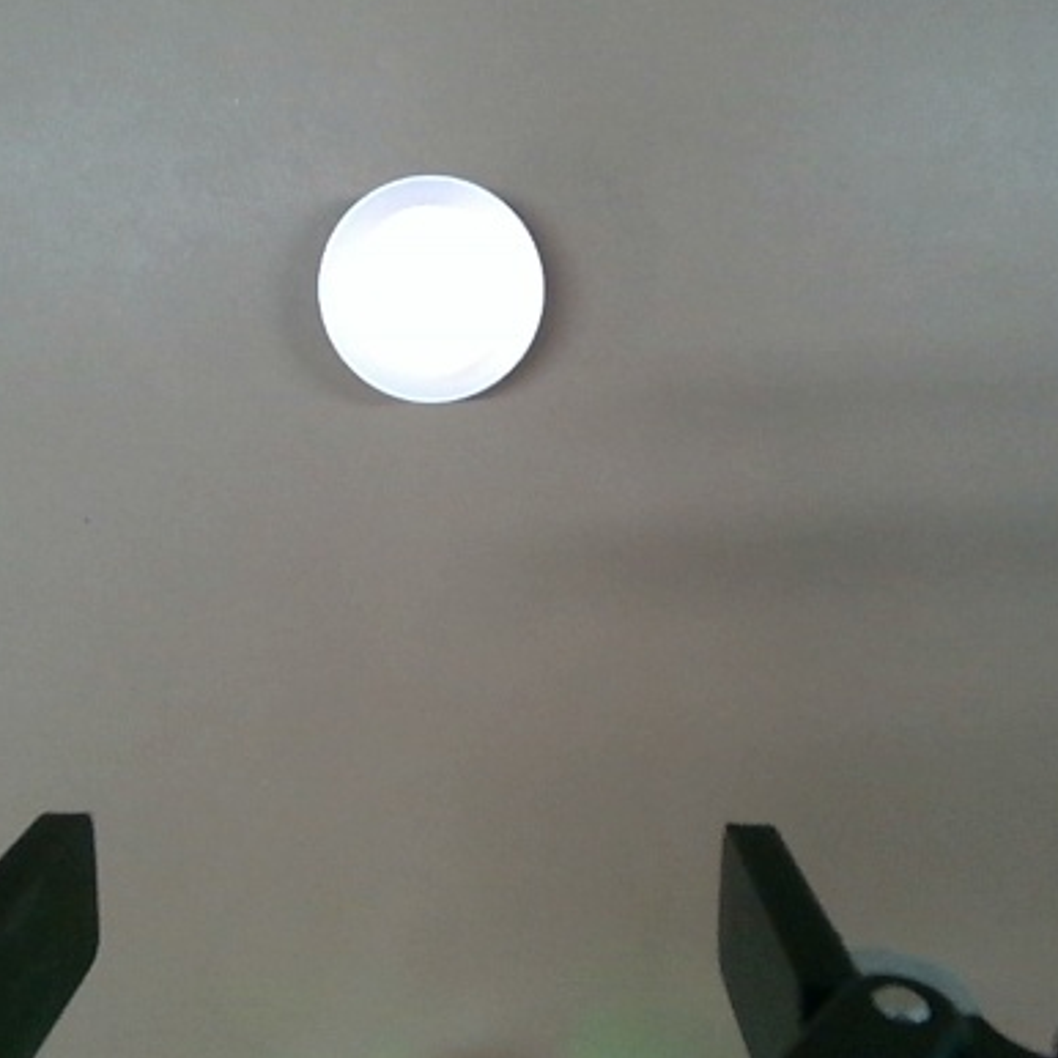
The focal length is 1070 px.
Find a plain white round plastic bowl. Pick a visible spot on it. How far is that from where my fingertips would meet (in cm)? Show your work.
Where the fingertips would meet: at (410, 885), depth: about 16.4 cm
Plain white round plastic bowl: at (428, 280), depth: about 59.6 cm
Ahead = object depth - fingertip depth = 59.6 - 16.4 = 43.2 cm
Right of the fingertips: about -1.7 cm
Down from the fingertips: about -17.6 cm
Distance = sqrt(ahead^2 + right^2 + down^2) = sqrt(43.2^2 + (-1.7)^2 + (-17.6)^2) = 46.7 cm
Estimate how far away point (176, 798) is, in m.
0.654
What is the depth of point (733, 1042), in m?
0.681
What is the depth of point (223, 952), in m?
0.672
